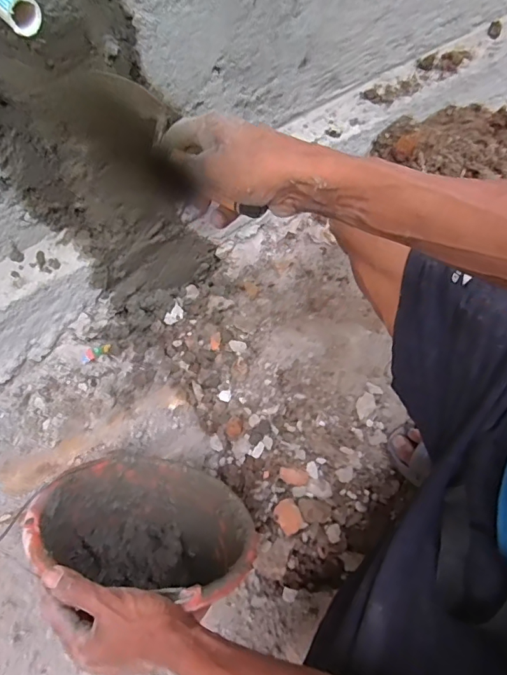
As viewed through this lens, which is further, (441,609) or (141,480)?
(141,480)

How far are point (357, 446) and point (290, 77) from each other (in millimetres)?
563

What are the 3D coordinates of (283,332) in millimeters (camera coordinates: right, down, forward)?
(53, -8, 796)

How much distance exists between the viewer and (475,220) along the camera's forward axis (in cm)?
33.7

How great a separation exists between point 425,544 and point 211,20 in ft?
2.000

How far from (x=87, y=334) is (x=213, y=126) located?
460mm

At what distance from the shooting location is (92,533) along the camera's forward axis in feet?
1.949

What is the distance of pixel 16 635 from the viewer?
0.582 m

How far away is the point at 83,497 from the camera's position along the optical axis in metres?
0.568

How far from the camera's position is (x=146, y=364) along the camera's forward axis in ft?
2.413

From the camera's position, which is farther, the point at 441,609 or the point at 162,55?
the point at 162,55

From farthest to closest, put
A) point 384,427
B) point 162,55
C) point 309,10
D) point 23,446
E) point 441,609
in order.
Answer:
1. point 384,427
2. point 23,446
3. point 309,10
4. point 162,55
5. point 441,609

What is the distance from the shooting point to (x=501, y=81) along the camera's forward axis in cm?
90.0

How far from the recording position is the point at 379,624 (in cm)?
38.3

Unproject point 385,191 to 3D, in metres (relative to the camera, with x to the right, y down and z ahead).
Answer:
(0.097, -0.107, 0.337)

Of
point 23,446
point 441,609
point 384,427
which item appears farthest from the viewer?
point 384,427

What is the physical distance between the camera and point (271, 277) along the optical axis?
80.1 cm

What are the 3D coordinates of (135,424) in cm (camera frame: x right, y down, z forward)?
(-18.3, 13.6, 69.8)

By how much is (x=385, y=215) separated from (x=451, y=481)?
27.1 centimetres

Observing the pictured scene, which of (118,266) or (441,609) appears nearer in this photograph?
(441,609)

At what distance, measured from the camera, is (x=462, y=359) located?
1.561 ft

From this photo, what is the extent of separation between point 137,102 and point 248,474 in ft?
1.688

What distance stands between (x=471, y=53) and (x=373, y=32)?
0.249m
